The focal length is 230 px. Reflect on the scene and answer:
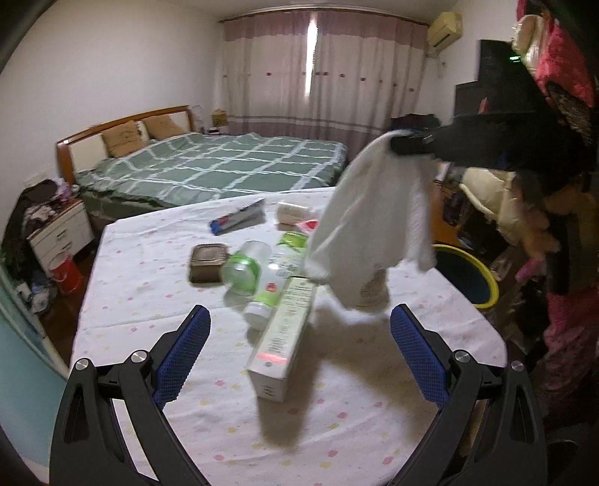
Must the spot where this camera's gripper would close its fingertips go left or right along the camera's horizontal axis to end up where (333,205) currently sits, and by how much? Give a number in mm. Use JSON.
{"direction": "right", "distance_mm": 35}

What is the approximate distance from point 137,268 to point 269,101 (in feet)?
10.510

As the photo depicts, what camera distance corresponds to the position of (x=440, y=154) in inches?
6.08

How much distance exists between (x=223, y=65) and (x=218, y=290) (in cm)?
372.4

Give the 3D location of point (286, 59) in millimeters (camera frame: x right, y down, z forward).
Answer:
(-148, -2549, 2367)

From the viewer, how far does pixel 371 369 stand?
22.2 centimetres

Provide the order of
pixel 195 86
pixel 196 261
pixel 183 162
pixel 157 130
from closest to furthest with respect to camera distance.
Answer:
1. pixel 196 261
2. pixel 183 162
3. pixel 157 130
4. pixel 195 86

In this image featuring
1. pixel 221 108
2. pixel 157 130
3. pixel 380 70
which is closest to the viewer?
pixel 157 130

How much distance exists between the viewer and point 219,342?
0.795 feet

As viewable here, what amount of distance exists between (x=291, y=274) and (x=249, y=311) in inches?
2.69

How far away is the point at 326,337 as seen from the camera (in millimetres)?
259

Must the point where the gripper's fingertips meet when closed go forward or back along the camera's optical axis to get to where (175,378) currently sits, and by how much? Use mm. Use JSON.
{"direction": "back", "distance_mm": 60}

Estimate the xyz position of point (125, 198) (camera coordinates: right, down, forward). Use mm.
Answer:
(-1023, -290, 1075)

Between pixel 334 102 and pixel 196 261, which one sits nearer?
pixel 196 261

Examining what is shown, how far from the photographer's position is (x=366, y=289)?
0.294 m

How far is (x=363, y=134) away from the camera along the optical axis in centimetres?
268.6

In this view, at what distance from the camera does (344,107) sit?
2.575m

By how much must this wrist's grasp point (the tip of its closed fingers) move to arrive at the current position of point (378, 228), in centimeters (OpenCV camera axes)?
(7.6, -5.2, 7.7)

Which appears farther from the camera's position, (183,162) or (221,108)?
(221,108)

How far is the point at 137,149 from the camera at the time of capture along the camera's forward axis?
1670mm

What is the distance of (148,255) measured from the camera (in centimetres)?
35.9

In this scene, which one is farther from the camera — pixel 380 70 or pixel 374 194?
pixel 380 70

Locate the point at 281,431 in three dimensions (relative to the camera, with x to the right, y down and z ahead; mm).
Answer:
(-15, 173, 164)

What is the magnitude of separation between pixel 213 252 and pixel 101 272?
0.776 feet

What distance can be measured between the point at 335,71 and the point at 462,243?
2749 millimetres

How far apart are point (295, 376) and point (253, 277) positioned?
133 mm

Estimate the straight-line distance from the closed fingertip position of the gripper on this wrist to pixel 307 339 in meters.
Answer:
0.147
